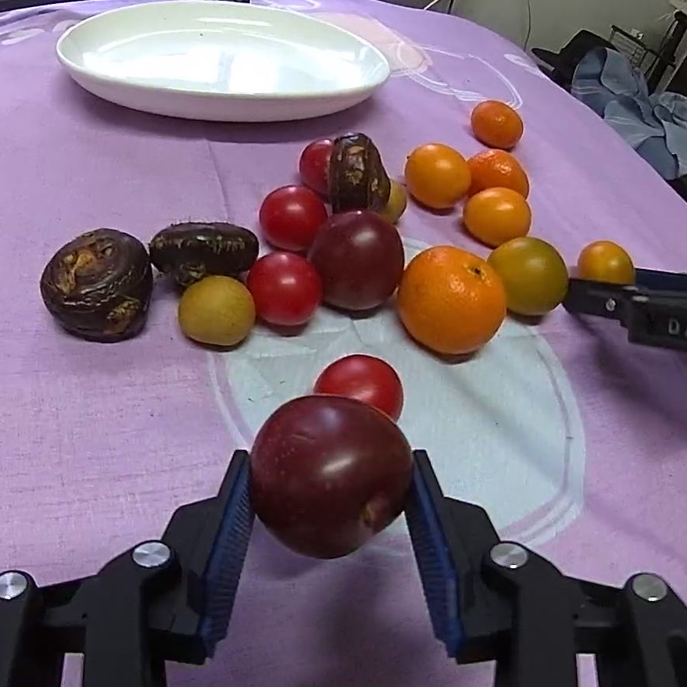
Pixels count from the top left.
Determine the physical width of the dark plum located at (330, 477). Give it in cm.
Just about 3.8 centimetres.
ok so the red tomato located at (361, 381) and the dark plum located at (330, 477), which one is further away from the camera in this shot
The red tomato is farther.
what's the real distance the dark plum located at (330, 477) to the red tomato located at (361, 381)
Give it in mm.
roughly 55 millimetres
